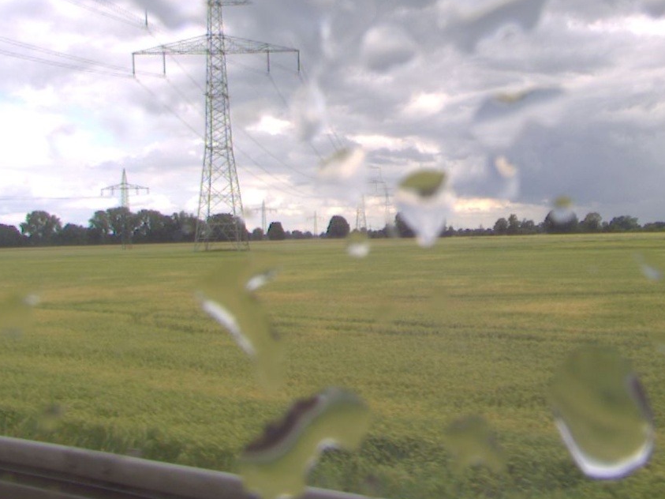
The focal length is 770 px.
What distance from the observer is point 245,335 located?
2206 centimetres

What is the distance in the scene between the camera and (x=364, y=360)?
16375mm

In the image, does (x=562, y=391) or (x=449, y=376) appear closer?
(x=562, y=391)

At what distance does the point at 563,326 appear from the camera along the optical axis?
69.1 ft

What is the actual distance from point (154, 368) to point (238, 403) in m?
5.04

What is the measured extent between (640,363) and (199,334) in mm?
12422

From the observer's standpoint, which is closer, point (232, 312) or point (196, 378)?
point (196, 378)

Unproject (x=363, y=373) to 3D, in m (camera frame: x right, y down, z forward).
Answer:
(0.61, 2.25, 14.60)

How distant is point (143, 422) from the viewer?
10.4 m

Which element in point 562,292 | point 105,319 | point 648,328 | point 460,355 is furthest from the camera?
point 562,292

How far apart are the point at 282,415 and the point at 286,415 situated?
0.57 ft

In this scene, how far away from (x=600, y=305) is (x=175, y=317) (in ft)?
49.6

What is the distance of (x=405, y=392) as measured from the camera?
13193 millimetres

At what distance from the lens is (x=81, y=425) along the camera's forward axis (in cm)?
1006

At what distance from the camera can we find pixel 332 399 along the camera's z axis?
12568 millimetres

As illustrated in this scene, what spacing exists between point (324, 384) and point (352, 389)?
94 cm

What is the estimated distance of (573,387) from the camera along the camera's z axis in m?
12.7

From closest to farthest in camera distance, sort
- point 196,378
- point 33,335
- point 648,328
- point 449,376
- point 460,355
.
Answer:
point 449,376 → point 196,378 → point 460,355 → point 648,328 → point 33,335

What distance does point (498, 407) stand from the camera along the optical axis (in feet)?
37.5

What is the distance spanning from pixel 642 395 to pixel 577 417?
4.85 feet

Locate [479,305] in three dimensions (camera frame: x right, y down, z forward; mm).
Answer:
(5538, 2046, 28593)

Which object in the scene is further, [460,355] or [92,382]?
[460,355]

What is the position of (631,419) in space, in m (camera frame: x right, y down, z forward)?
(4.23, 2.31, 10.47)
